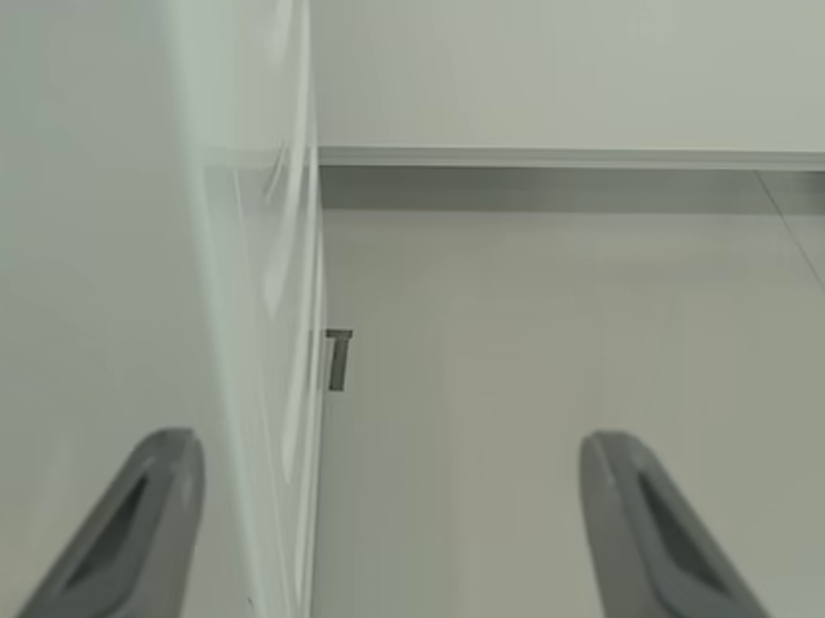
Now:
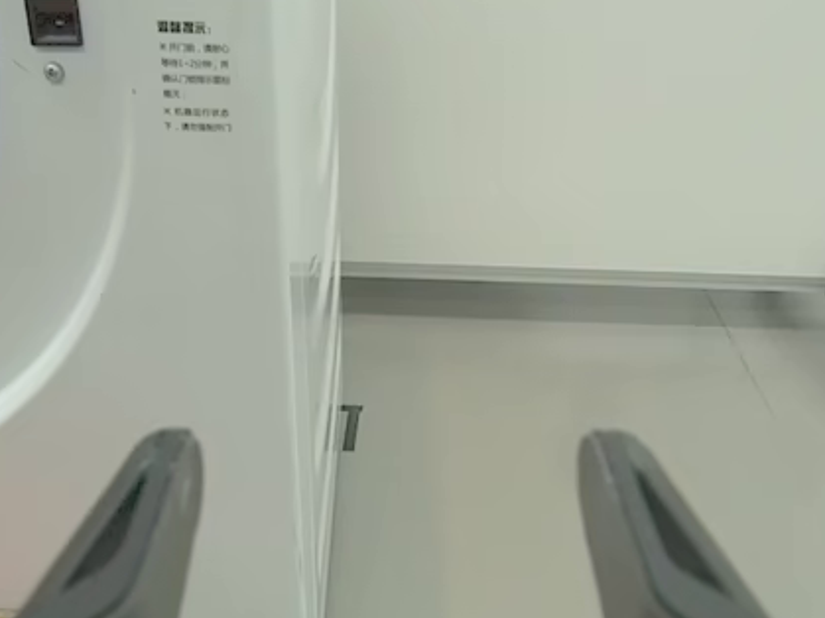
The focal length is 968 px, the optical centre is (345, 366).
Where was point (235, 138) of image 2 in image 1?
[86, 2]
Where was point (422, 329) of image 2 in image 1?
[422, 229]
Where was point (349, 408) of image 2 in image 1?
[335, 334]
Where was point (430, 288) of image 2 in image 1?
[430, 177]
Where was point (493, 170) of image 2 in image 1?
[507, 31]
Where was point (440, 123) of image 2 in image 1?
out of view
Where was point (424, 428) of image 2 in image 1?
[428, 357]
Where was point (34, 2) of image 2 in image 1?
out of view
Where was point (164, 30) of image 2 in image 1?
out of view
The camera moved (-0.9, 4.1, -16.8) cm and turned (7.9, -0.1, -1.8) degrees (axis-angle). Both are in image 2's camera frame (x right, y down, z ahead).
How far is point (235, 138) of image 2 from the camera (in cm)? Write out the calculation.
In image 1: (86, 2)
Lens distortion: small
With the camera's turn undone = (86, 2) rotated by (-7.9, 0.1, 1.8) degrees = (107, 140)
Shift in x = 107 − 235 = -128 px
Pixels from centre = 107 − 345 = -238 px
Depth = (focal length × move right − pixels from centre × move ahead) / shift = (968 × (-0.9) − (-238) × (-16.8)) / (-128) = (-871.2 − 3998.4) / (-128) = -4869.6 / (-128) = 38.0 cm
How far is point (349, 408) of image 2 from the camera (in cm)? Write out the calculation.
In image 1: (335, 334)
Lens distortion: small
With the camera's turn undone = (335, 334) rotated by (-7.9, 0.1, 1.8) degrees = (336, 468)
Shift in y = 468 − 408 = 60 px
Pixels from centre = 468 − 366 = 102 px
Depth = (focal length × move down − pixels from centre × move ahead) / shift = (968 × 4.1 − 102 × (-16.8)) / 60 = (3968.8 − (-1713.6)) / 60 = 5682.4 / 60 = 94.7 cm
